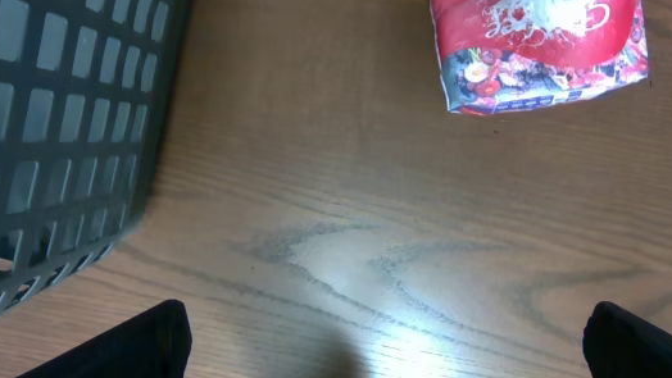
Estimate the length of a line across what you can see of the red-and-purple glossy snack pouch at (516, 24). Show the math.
Real size ≈ 13.3 cm
Opposite edges: (436, 34), (641, 10)
Size in the image = √((641 − 436)² + (34 − 10)²) = 206 px
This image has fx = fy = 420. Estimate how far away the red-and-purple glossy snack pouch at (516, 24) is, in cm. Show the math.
Depth = focal length × real size ÷ size in the image = 420 × 13.3 ÷ 206 = 27.1 cm
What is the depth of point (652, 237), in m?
0.327
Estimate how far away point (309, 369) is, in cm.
35.1
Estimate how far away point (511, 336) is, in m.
0.339
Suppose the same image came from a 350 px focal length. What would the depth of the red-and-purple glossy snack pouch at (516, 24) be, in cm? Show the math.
Depth = focal length × real size ÷ size in the image = 350 × 13.3 ÷ 206 = 22.6 cm
